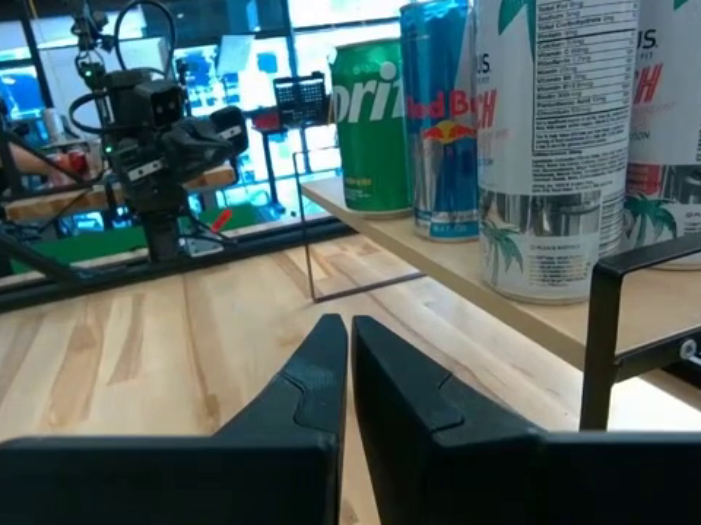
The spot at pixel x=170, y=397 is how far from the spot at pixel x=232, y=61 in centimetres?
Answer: roughly 395.0cm
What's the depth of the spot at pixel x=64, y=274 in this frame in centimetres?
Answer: roughly 66.4cm
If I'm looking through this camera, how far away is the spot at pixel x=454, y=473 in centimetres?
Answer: roughly 5.3cm
